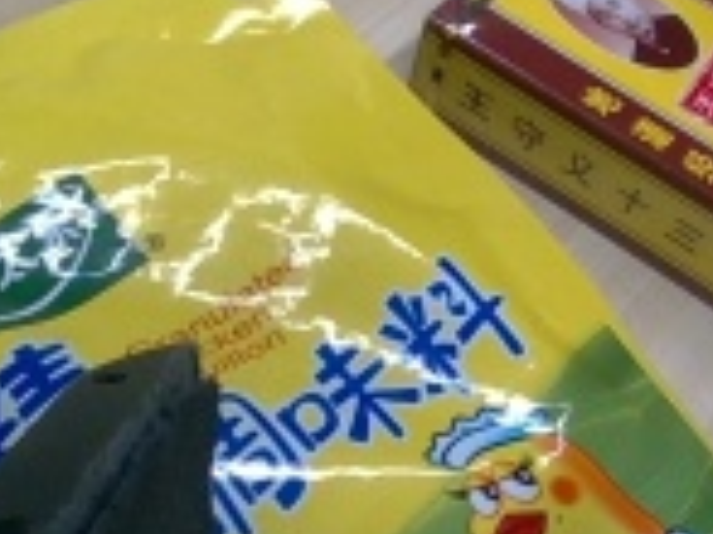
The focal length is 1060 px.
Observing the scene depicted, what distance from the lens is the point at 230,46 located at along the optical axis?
19.3 cm

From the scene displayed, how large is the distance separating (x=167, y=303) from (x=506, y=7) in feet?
0.293

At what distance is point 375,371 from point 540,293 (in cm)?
3.4

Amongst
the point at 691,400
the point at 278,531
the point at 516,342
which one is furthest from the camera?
the point at 691,400

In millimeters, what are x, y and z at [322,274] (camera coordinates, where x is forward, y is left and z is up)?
(163, 5, -1)

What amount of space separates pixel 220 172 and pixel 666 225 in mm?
81

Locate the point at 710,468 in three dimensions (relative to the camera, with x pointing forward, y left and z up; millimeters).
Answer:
(157, -55, -31)

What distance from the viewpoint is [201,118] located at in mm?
180

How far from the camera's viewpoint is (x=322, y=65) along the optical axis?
194 millimetres

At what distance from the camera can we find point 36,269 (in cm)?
16.0

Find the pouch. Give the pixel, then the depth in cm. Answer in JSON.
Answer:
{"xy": [225, 327], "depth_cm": 15.7}

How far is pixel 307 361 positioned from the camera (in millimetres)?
153

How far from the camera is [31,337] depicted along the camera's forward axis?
15.2cm

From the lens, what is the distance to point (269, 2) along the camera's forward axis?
0.202 meters

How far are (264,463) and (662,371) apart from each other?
8.3 centimetres

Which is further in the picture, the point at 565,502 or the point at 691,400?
the point at 691,400

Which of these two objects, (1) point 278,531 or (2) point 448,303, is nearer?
(1) point 278,531

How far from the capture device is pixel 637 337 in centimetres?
19.1
